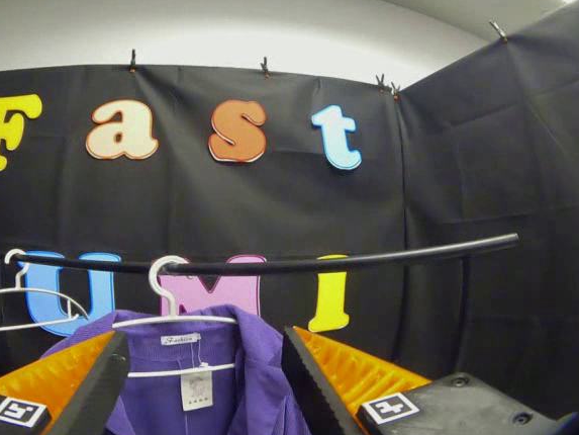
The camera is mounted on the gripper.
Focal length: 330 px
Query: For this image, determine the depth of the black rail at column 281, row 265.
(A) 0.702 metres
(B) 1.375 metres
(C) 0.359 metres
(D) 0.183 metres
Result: C
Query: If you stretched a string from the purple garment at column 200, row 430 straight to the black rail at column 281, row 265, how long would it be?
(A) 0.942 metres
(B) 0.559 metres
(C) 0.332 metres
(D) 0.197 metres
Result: C
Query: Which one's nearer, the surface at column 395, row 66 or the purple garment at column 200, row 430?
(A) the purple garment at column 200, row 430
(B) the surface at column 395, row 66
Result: A
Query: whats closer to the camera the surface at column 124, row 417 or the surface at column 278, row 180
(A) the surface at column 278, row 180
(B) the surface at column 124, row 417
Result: B
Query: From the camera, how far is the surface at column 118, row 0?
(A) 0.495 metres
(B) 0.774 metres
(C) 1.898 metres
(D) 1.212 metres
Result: D
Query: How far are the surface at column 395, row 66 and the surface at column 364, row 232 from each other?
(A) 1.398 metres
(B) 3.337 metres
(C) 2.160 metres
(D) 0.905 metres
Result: A
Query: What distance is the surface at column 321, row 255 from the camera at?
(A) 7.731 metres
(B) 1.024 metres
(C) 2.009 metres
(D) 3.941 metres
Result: B
